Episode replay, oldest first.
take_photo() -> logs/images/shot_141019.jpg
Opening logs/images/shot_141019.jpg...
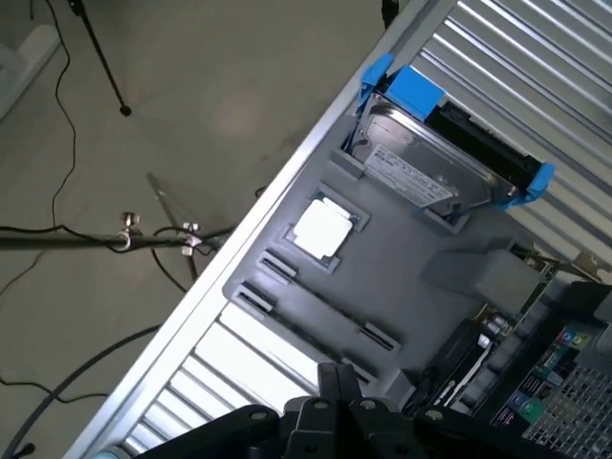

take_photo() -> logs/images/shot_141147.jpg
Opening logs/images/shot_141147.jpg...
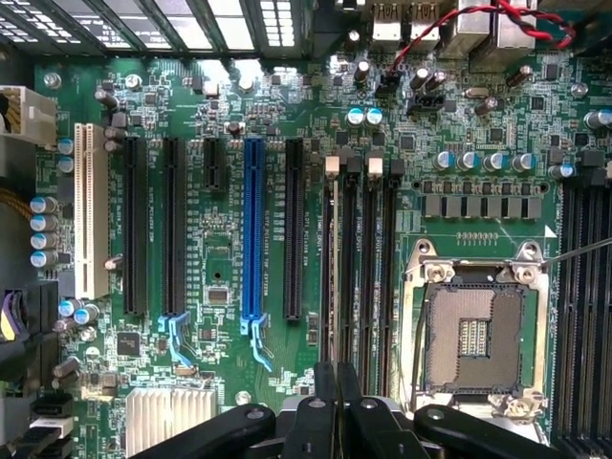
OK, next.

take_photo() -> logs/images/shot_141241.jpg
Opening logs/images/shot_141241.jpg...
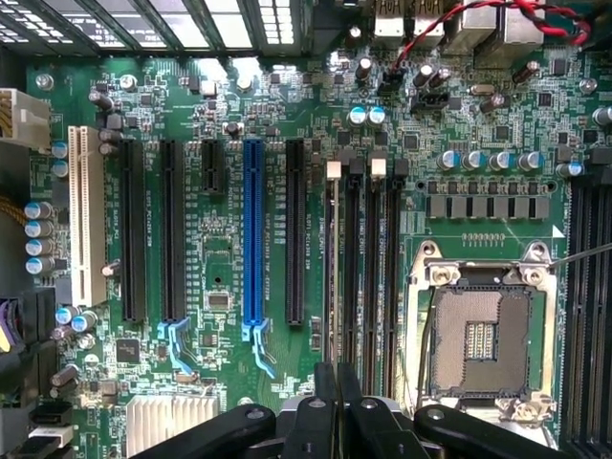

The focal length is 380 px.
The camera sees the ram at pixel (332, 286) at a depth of 19.2cm.
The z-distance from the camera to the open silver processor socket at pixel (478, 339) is 19.3cm.
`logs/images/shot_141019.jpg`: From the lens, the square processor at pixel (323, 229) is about 33.5cm away.
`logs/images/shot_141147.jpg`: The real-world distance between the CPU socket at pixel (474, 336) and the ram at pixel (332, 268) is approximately 8.4cm.
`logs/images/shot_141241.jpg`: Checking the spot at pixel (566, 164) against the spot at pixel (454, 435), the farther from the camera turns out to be the spot at pixel (566, 164).
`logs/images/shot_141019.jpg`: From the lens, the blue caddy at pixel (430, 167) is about 23.6cm away.
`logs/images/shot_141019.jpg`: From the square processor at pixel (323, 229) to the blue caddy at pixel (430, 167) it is 12.3cm.
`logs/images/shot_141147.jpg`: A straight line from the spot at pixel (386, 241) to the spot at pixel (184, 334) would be 11.7cm long.
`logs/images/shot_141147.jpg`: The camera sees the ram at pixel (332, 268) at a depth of 19.5cm.
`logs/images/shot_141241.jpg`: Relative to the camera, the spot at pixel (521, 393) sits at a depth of 19.3cm.
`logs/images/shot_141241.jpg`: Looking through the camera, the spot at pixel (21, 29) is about 16.2cm away.
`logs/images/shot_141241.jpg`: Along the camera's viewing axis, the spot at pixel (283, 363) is 19.5cm out.
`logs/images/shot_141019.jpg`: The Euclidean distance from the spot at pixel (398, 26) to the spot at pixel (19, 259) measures 141.2cm.
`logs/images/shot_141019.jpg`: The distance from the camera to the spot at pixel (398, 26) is 36.3cm.
